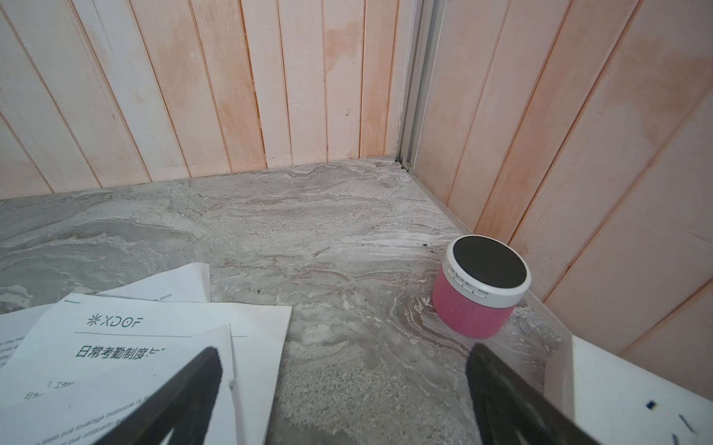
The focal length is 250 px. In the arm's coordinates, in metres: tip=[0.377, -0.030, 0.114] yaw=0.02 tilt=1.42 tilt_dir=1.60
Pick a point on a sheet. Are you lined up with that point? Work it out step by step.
Sheet: at (78, 413)
Going straight down, the gripper lands: below the image
Gap right in the image: about -0.177 m
Gap up in the image: about 0.019 m
Image right, in the arm's axes = (cos(yaw), sin(yaw)) = (cos(0.02), sin(0.02)) = (1.000, 0.020)
Image up, in the arm's axes = (-sin(yaw), cos(yaw)) = (-0.020, 1.000)
Move = gap right * image right + gap up * image up = -0.177 * (1.000, 0.020) + 0.019 * (-0.020, 1.000) = (-0.177, 0.015) m
Goal = tip + move = (0.377, -0.030) + (-0.177, 0.015) = (0.200, -0.015) m
Distance to move = sqrt((-0.177)^2 + 0.015^2) = 0.178 m
Lined up (within 0.02 m)? 0.178 >= 0.02, so no
